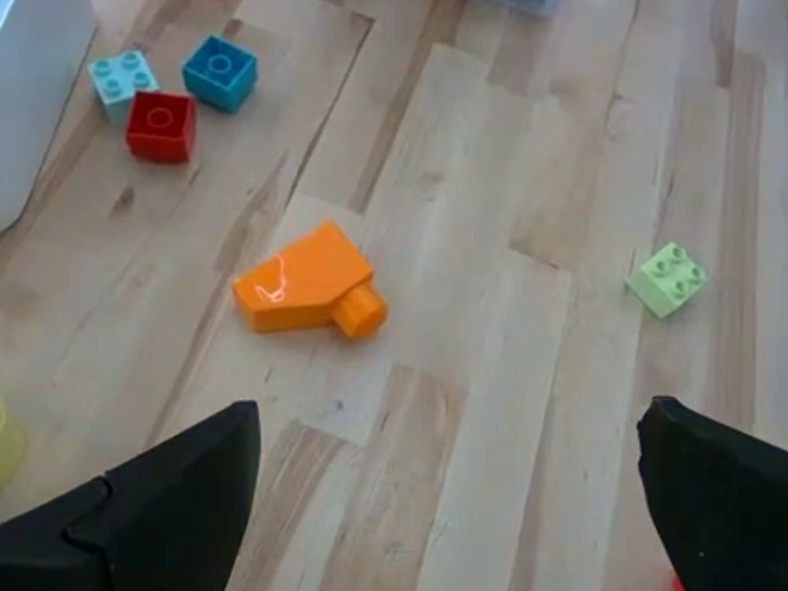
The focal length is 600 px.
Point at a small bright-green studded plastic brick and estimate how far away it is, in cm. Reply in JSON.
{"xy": [669, 278], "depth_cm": 34.7}
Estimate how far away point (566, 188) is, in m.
0.385
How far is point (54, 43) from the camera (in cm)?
31.8
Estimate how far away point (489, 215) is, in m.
0.367
